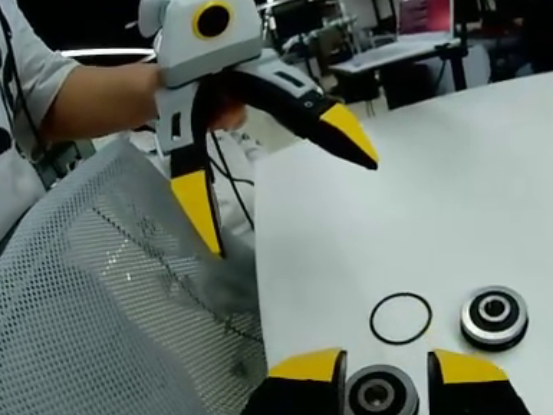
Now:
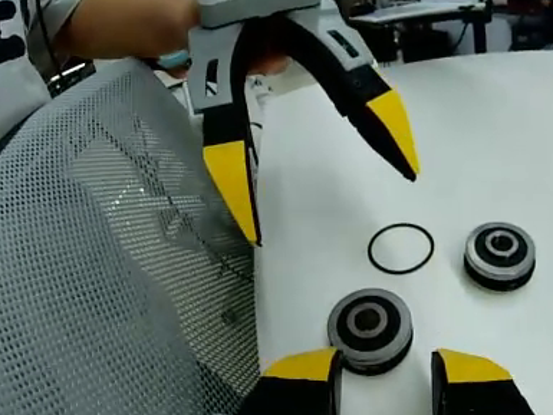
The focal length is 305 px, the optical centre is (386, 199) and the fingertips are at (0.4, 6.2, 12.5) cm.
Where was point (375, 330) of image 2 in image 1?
[383, 404]
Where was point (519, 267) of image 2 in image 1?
[512, 329]
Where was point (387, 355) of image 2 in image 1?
out of view
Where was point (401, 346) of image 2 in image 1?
out of view
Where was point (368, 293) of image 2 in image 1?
[375, 369]
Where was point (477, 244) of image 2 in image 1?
[471, 312]
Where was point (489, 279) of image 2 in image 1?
[485, 344]
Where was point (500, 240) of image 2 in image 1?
[493, 305]
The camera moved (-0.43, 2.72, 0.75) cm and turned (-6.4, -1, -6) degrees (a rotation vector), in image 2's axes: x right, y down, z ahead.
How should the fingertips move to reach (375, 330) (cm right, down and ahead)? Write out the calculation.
Same point in image 1: (383, 404)
Lens distortion: too large to triangulate
Estimated depth ≈ 13.4 cm
Right of the camera ≈ -0.5 cm
Down from the camera ≈ 6.2 cm
From the fingertips = (right, down, depth) − fingertips = (-0.5, 6.2, 13.4) − (0.4, 6.2, 12.5) = (-0.9, 0.0, 0.9) cm
If I closed now, would that point be between the fingertips? maybe
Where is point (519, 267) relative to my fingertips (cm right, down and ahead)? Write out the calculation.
Same point in image 1: (512, 329)
Lens distortion: too large to triangulate
Estimated depth ≈ 15.1 cm
Right of the camera ≈ 7.2 cm
Down from the camera ≈ 3.7 cm
From the fingertips = (right, down, depth) − fingertips = (7.2, 3.7, 15.1) − (0.4, 6.2, 12.5) = (6.8, -2.5, 2.6) cm
If I closed now, would that point be between the fingertips? no
